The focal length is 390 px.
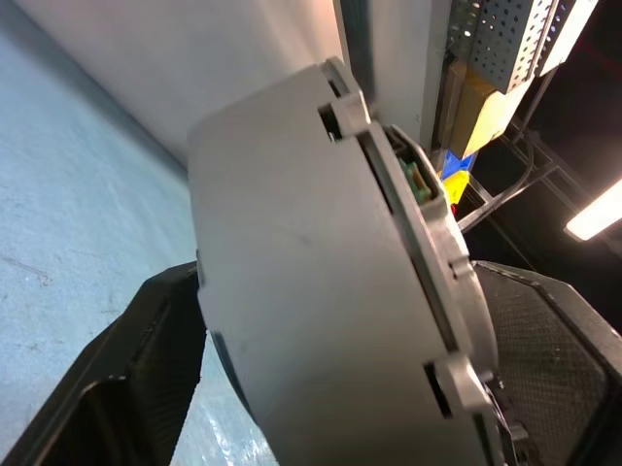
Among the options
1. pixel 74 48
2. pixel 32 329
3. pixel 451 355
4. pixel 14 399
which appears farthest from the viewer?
pixel 74 48

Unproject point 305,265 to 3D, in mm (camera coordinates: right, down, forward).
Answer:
(-1, 5, 65)

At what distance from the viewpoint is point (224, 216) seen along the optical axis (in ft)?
0.233

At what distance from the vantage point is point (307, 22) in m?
0.580

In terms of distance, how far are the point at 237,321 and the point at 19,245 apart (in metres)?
0.215

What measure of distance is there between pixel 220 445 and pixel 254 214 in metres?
0.267

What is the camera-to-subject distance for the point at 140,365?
2.48 inches

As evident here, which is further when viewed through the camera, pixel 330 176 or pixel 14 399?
pixel 14 399

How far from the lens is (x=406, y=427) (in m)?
0.061

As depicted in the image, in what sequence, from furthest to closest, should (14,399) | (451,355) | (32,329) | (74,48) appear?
1. (74,48)
2. (32,329)
3. (14,399)
4. (451,355)

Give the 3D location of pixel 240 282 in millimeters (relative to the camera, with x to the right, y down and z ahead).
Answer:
(-12, 8, 66)

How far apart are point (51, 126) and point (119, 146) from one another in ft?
0.455

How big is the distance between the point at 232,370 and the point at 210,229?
0.083 feet

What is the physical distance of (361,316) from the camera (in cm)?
6.3

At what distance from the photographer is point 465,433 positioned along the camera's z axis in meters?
0.061

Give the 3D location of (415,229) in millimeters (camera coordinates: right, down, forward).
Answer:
(17, -1, 64)

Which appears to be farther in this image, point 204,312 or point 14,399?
point 14,399

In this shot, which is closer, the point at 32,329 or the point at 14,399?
the point at 14,399

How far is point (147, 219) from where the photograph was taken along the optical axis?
0.418 m

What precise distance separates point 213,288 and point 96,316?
0.692ft

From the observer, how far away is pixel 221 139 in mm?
80

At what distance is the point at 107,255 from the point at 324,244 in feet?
0.928

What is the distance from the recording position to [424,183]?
0.076 meters
